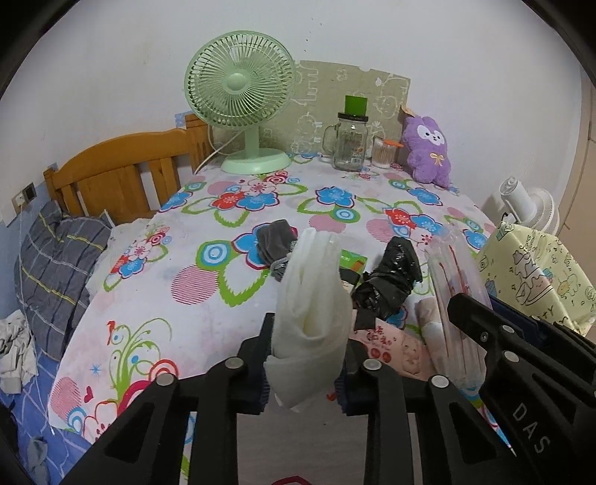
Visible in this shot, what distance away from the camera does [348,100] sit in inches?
16.35

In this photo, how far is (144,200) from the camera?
2.238 ft

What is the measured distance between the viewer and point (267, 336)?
0.306ft

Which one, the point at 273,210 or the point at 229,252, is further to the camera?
the point at 273,210

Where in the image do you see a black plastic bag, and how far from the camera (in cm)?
[391,280], 21.1 cm

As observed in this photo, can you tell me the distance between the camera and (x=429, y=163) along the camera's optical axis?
1.576 feet

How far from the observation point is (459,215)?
1.281ft

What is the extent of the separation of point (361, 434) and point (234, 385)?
12.4 centimetres

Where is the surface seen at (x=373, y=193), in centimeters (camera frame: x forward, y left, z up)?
(42.3, -14.3, 13.3)

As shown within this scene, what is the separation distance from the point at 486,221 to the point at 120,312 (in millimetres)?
677

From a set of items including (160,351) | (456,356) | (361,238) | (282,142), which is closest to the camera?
(456,356)

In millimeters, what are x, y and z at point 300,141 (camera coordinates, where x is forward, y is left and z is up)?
(598, 2, 343)

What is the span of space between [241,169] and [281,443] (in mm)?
502

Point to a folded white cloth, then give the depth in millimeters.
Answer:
(311, 299), 75 millimeters

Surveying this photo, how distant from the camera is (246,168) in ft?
1.56

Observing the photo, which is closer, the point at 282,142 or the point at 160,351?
the point at 160,351

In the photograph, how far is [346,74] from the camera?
0.46 meters

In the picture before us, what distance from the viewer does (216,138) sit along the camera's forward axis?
1.905 ft

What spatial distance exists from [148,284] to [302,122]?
0.56 meters

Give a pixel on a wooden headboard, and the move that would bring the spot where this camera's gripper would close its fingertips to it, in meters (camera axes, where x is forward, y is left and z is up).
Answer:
(123, 179), offset (0.469, 0.632, 0.325)
